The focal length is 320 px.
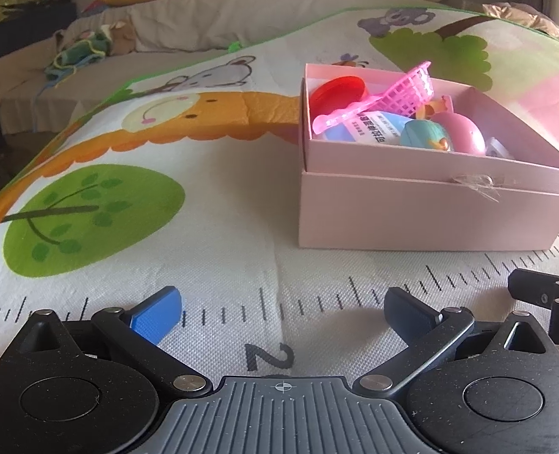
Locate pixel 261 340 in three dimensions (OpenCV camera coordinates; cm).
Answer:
(-0.8, 5.3, 14.1)

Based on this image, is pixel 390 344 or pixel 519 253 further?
pixel 519 253

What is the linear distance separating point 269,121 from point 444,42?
1.124 feet

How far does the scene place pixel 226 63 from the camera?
64.1cm

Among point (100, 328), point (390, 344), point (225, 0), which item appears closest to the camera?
point (100, 328)

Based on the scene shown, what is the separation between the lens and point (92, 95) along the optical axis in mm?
835

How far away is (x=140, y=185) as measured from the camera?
23.7 centimetres

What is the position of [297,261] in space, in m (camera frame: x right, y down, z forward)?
(0.010, 0.020, 0.179)

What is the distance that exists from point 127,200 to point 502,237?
0.269 metres

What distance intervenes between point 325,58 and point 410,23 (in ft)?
0.607

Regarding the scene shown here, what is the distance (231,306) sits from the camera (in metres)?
0.155

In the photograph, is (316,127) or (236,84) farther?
(236,84)

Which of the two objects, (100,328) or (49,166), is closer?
(100,328)

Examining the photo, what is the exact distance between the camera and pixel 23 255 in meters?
0.173

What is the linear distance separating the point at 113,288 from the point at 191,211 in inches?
3.07

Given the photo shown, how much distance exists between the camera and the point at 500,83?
0.321m

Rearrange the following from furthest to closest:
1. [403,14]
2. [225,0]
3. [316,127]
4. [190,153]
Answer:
1. [225,0]
2. [403,14]
3. [190,153]
4. [316,127]

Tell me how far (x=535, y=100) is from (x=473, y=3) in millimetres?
978

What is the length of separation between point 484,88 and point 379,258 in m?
0.339

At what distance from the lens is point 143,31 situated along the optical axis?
1.241 metres

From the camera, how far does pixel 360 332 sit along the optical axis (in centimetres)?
14.3

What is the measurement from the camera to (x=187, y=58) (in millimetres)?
1086

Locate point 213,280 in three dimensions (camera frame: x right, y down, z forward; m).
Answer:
(-0.036, 0.029, 0.168)
